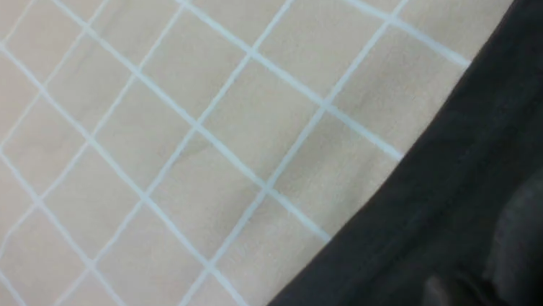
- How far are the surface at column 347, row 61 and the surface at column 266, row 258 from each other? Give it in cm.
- Just about 7.9 centimetres.
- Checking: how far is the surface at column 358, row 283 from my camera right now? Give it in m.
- Approximately 0.220 metres.
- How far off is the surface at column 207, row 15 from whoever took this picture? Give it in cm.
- Close to 28.4 centimetres.
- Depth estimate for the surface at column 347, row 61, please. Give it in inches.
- Approximately 9.7 inches.
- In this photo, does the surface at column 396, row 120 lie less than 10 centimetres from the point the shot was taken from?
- no
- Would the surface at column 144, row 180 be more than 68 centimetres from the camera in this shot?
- no
